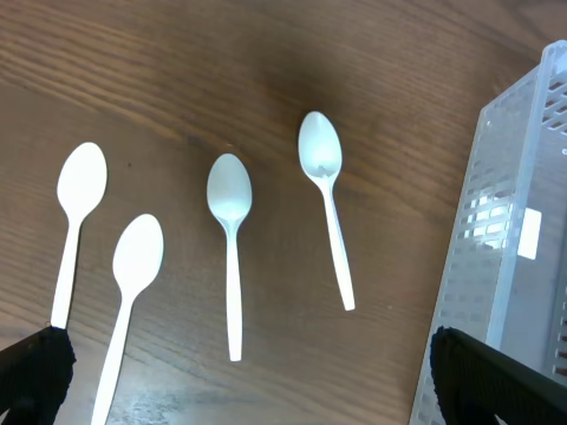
Question: Compute the distance along the gripper's forward axis from the finger tips to the white basket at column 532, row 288.
A: 13.6 centimeters B: 29.8 centimeters C: 9.2 centimeters D: 20.2 centimeters
Answer: D: 20.2 centimeters

Question: To get my fingers lined up with the white basket, which way and how far do I move sideways?
A: right by 25.2 centimeters B: left by 25.2 centimeters
Answer: A: right by 25.2 centimeters

Question: Is the gripper going to be short of the white plastic utensil at column 319, row 139 even after moving 38 centimeters in the direction it points?
A: Yes B: No
Answer: B: No

Question: does the gripper need to shift left to line up with the white plastic utensil at column 319, row 139
A: Yes B: No
Answer: B: No

